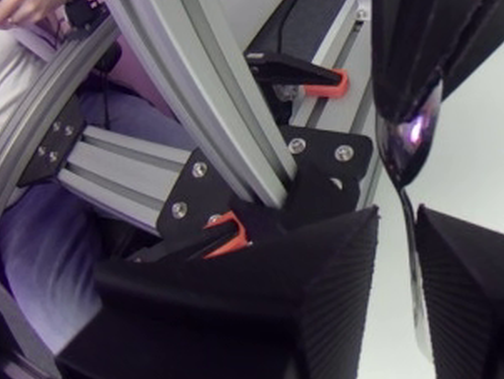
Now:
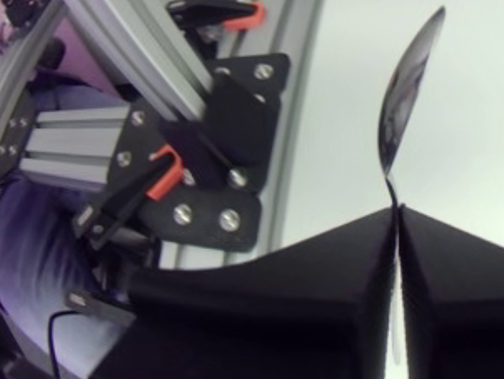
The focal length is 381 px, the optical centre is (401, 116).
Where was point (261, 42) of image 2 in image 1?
[342, 117]
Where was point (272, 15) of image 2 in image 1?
[357, 88]
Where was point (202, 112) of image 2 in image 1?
[281, 200]
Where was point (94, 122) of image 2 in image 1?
[148, 157]
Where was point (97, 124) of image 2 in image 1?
[151, 160]
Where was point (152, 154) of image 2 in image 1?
[213, 216]
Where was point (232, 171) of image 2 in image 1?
hidden
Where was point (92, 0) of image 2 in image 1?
[182, 81]
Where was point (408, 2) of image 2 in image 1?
[492, 92]
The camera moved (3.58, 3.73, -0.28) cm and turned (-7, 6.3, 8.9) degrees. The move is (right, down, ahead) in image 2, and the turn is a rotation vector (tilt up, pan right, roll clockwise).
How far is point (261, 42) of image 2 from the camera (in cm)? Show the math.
Same point in image 1: (342, 117)
Lens distortion: too large to triangulate
Depth ≈ 31.3 cm
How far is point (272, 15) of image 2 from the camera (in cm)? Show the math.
Same point in image 1: (357, 88)
Lens distortion: too large to triangulate
Depth ≈ 33.2 cm
